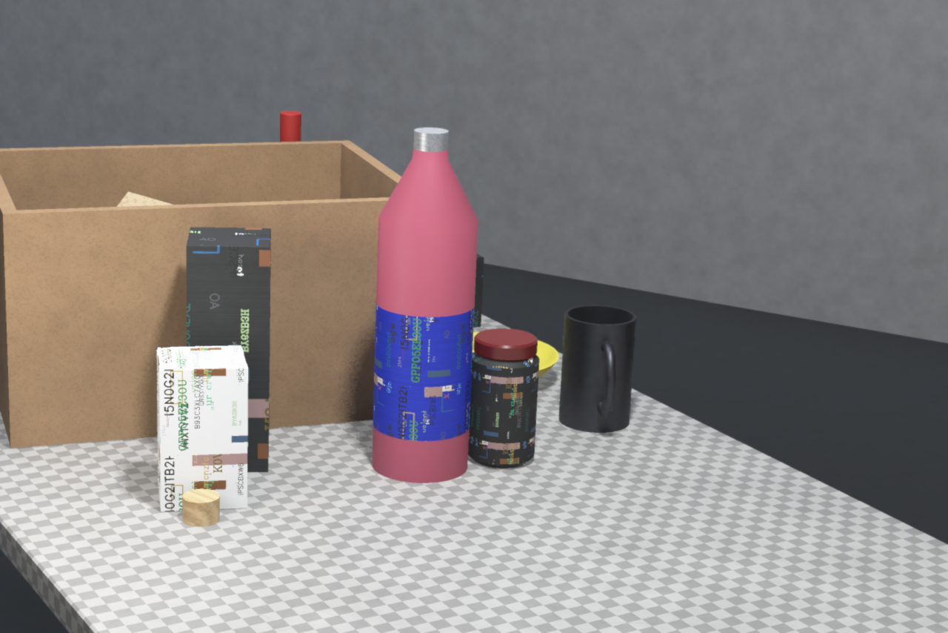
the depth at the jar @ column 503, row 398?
Roughly 161 cm
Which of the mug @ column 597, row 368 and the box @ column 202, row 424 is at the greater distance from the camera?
The mug
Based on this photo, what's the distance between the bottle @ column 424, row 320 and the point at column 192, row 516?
Roughly 26 cm
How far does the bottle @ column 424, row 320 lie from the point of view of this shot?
Roughly 155 cm
